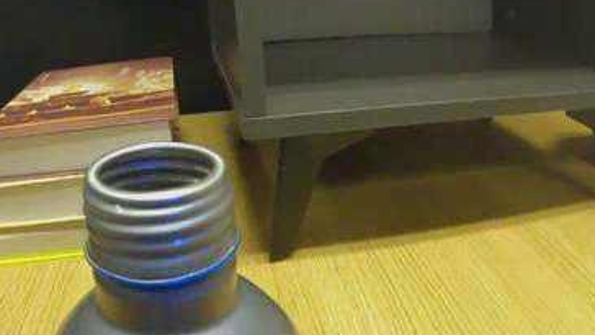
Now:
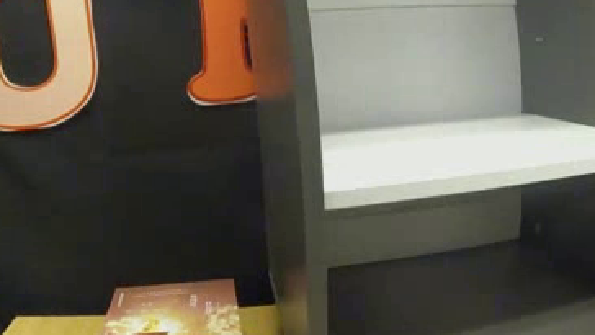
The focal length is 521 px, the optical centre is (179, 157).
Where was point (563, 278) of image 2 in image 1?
[549, 53]
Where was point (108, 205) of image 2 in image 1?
[41, 12]
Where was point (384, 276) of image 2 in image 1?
[337, 43]
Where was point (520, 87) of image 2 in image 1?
out of view
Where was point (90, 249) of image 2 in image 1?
[22, 63]
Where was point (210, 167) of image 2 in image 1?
out of view
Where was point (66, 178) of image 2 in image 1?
out of view
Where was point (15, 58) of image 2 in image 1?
out of view
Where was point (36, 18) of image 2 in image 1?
out of view
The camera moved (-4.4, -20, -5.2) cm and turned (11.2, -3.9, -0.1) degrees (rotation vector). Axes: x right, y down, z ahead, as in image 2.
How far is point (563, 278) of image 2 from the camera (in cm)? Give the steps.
Match in image 1: (549, 53)
Lens distortion: too large to triangulate
Estimated depth: about 48.1 cm
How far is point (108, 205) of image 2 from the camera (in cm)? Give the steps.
Match in image 1: (41, 12)
Lens distortion: too large to triangulate
Estimated depth: about 89.7 cm
